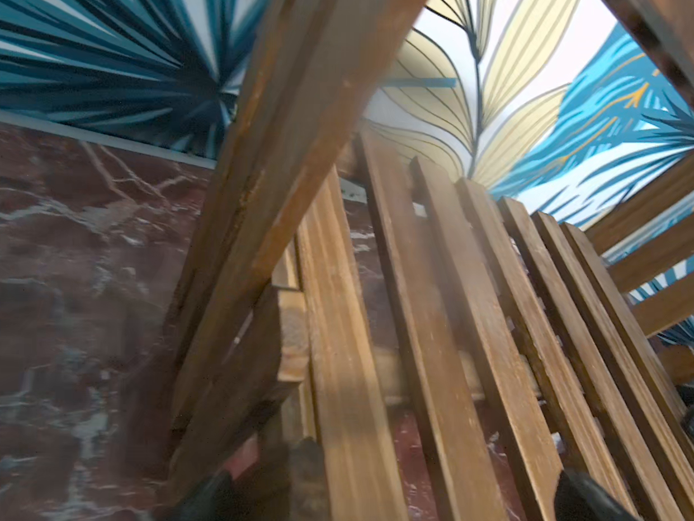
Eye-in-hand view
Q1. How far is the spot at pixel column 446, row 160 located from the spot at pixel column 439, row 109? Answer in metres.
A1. about 0.079 metres

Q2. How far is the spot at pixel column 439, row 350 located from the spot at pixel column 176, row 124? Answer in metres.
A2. about 0.306 metres

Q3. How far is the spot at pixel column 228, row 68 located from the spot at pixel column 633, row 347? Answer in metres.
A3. about 0.354 metres

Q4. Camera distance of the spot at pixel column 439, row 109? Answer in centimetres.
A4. about 40.5 centimetres

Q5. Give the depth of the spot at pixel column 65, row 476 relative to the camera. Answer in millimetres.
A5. about 193 millimetres

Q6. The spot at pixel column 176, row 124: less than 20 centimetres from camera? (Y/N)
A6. N

